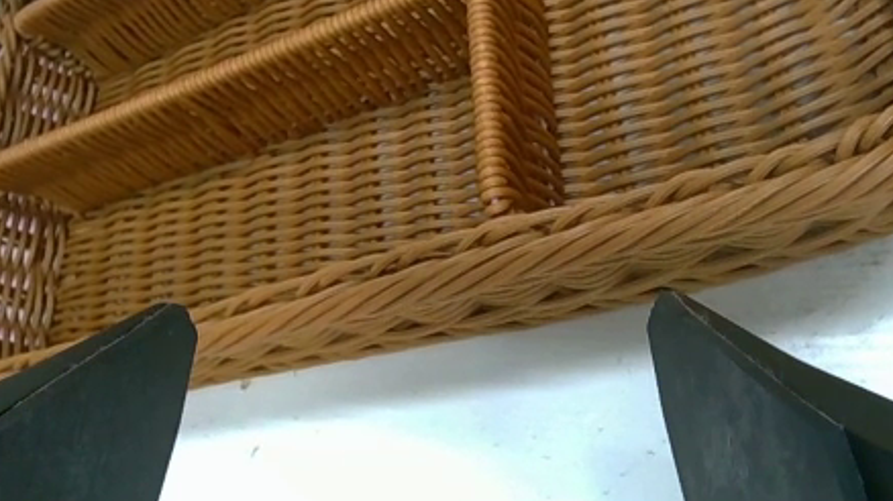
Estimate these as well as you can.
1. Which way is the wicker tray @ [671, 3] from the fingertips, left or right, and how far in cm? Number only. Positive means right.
8.0
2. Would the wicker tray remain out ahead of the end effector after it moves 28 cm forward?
no
